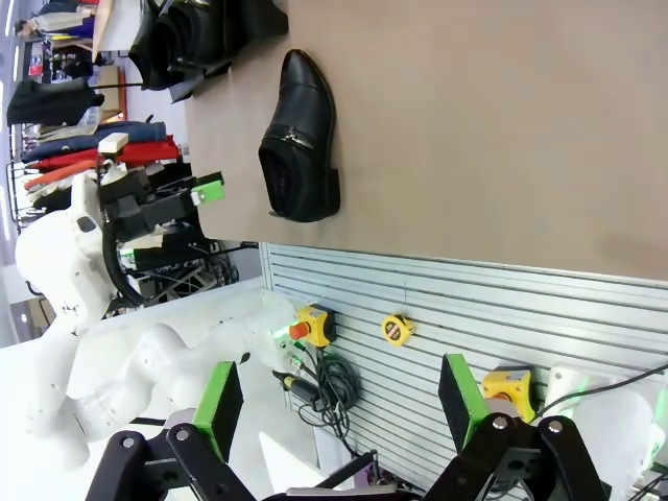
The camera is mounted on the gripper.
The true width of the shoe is 4 inches.
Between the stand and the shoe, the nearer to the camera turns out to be the shoe.
